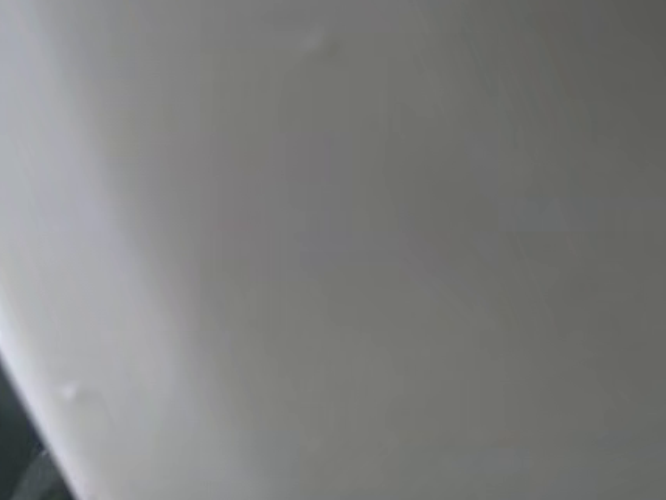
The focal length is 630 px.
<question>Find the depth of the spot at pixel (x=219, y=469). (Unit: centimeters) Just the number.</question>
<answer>6.6</answer>
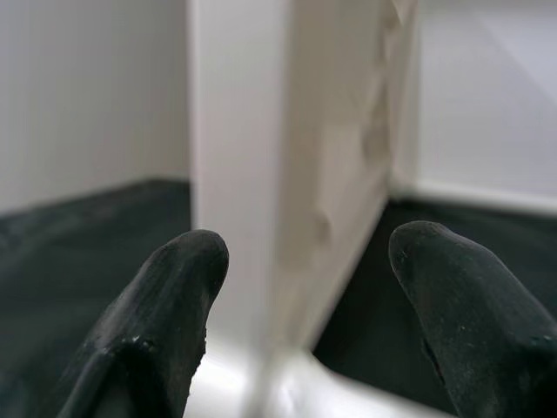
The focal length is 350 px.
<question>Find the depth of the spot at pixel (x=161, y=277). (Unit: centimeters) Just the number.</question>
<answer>7.0</answer>
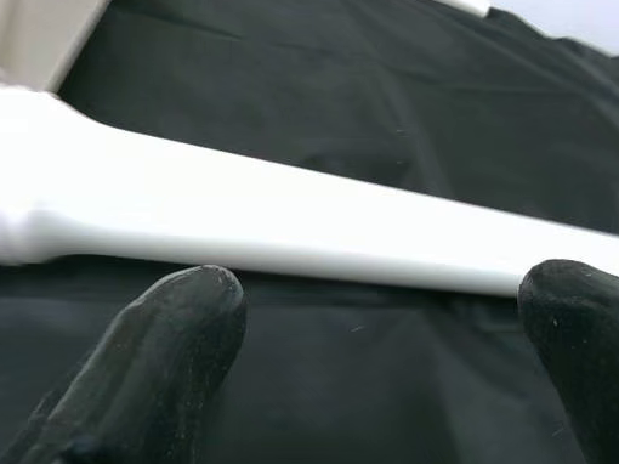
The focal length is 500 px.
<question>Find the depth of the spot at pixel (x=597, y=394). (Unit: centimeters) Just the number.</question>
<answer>7.2</answer>
